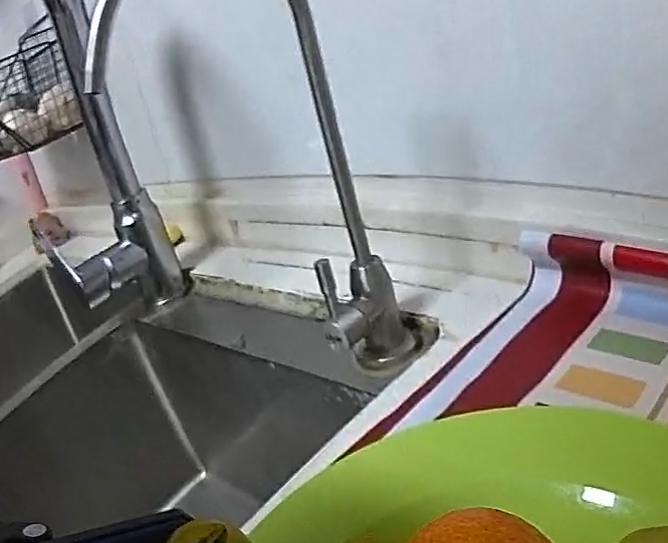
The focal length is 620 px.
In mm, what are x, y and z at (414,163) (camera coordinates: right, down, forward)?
(52, -75, 421)

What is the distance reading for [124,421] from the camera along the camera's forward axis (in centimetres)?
56.8

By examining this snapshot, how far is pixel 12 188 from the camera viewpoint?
0.965 metres

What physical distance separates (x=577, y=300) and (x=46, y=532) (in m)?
0.301

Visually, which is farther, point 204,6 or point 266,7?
point 204,6

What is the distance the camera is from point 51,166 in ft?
3.044

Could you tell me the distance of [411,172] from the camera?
42.6cm

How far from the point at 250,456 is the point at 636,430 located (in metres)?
0.373

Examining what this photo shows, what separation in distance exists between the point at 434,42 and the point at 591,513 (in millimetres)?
288

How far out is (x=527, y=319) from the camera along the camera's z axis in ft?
1.109

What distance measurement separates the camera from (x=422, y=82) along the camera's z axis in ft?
1.263

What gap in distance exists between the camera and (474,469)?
0.225 m

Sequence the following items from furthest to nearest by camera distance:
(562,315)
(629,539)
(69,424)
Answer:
(69,424) → (562,315) → (629,539)

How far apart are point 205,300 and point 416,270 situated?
0.656 feet

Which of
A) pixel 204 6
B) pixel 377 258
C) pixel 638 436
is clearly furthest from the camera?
pixel 204 6

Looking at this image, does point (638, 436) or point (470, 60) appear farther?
point (470, 60)

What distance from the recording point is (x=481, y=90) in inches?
14.07

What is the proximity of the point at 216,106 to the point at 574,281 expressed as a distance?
357mm

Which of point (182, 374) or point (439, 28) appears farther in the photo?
point (182, 374)

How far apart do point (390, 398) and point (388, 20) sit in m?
0.240

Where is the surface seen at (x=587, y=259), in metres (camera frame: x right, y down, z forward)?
(0.138, -0.010, 0.325)

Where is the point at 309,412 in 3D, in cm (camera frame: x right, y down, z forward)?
(-1.6, 8.9, 39.0)

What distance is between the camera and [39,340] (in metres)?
0.851
